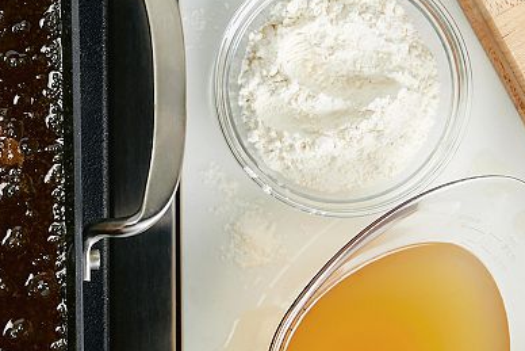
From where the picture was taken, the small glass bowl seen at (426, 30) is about 0.778 m away.
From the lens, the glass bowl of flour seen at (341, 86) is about 0.772 m away.
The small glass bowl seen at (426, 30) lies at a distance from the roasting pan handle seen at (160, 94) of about 0.145 m.
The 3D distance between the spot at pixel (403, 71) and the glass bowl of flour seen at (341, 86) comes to 0.028 m.
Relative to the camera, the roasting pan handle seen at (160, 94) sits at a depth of 0.704 m.
